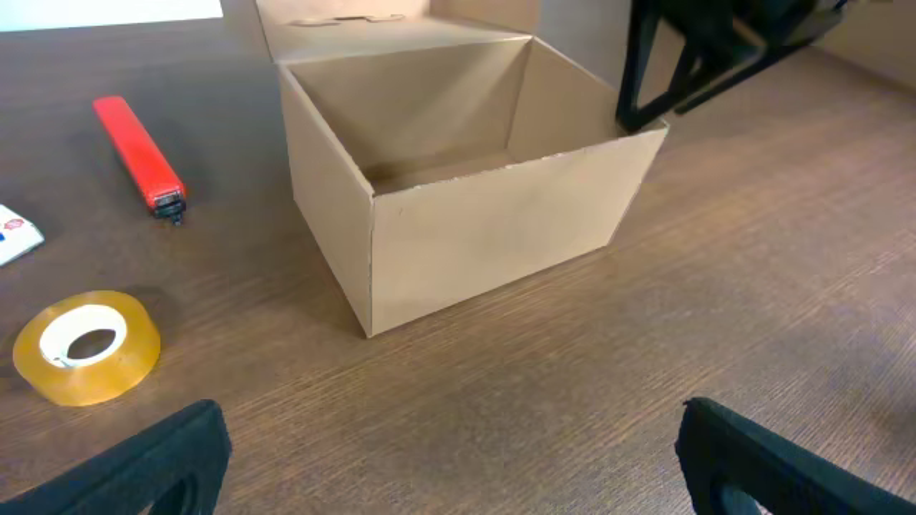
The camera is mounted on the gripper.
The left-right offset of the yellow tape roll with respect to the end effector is 17.2 centimetres to the left.
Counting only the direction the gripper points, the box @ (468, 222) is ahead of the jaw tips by 14.7 centimetres.
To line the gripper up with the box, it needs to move 0.5 centimetres to the right.
